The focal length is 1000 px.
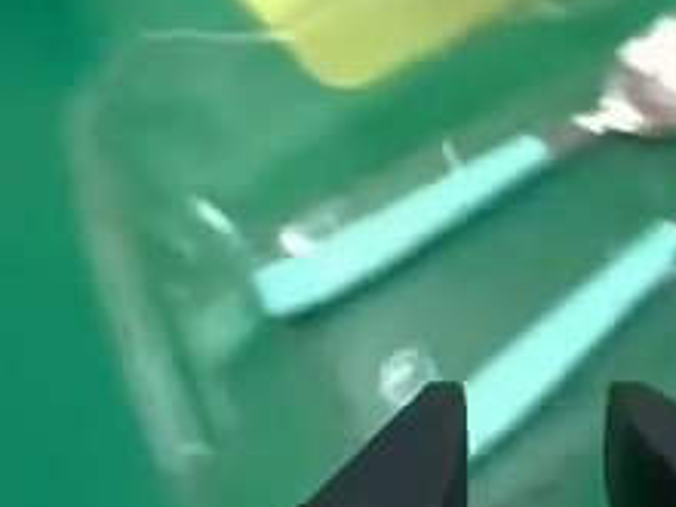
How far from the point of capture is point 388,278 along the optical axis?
14.02 inches

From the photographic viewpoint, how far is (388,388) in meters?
0.339

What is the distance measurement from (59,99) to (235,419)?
0.179 meters

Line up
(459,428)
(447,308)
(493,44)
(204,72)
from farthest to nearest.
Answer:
1. (204,72)
2. (493,44)
3. (447,308)
4. (459,428)

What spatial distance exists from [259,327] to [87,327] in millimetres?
72

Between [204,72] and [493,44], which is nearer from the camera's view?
[493,44]

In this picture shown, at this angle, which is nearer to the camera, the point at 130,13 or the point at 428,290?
the point at 428,290

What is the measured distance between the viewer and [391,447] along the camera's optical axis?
8.6 centimetres

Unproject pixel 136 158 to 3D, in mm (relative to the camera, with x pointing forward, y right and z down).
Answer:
(423, -81, -39)

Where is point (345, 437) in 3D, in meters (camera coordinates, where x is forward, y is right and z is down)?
(0.337, 0.004, 0.062)

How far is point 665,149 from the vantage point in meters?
0.338

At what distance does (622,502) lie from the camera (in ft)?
0.313

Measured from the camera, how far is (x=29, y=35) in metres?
0.476

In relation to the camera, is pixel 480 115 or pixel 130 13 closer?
pixel 480 115

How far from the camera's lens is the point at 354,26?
1.176ft

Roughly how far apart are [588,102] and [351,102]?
0.307ft

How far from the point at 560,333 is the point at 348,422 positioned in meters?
0.079

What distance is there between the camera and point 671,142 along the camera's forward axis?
1.109 feet

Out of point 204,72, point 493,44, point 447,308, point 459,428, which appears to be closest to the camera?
point 459,428

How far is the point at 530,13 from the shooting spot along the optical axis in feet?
1.257

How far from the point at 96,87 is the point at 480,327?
0.212 m

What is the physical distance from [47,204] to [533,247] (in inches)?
8.12

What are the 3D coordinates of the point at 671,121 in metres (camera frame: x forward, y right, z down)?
(0.331, 0.114, -0.045)
